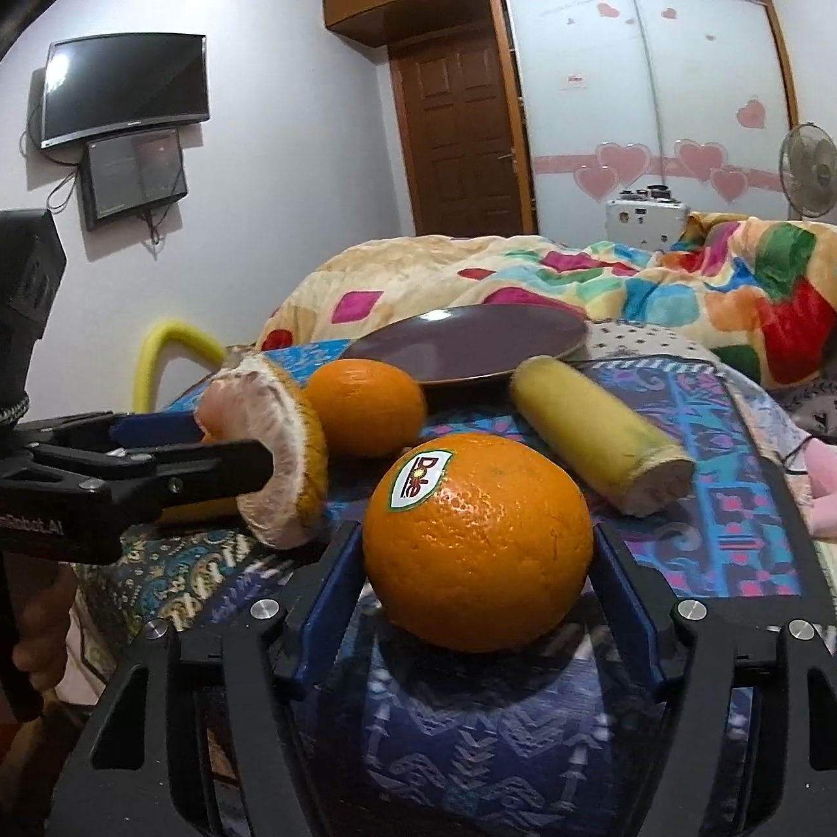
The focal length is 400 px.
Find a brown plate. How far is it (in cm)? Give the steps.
Pixel: (466, 341)
Edges: (346, 358), (586, 329)
Apparent span = √((586 - 346)² + (358 - 329)²) = 242 px
True span ≈ 18.6 cm
Depth = focal length × true span / apparent span = 400 × 18.6 / 242 = 30.7 cm
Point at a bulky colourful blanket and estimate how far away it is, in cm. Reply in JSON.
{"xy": [773, 294], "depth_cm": 49.4}
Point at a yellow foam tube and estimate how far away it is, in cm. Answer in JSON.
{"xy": [199, 341], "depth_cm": 116.4}
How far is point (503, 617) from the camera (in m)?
0.081
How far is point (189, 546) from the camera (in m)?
0.156
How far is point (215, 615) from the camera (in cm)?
12.0
